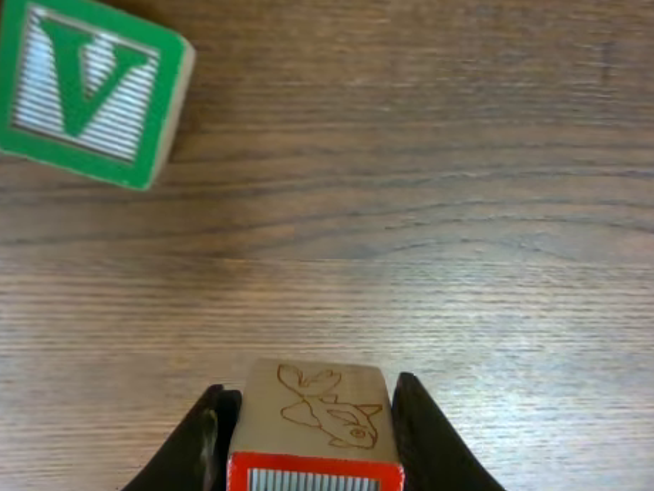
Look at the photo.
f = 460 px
> How much distance separates the camera from the wooden block @ x=314, y=417? (Use "absent" if it's out of view.)
Depth: 8.5 cm.
> How much distance lies between pixel x=148, y=266 and pixel x=519, y=19, point to point?
Estimated: 12.1 cm.
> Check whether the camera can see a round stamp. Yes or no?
No
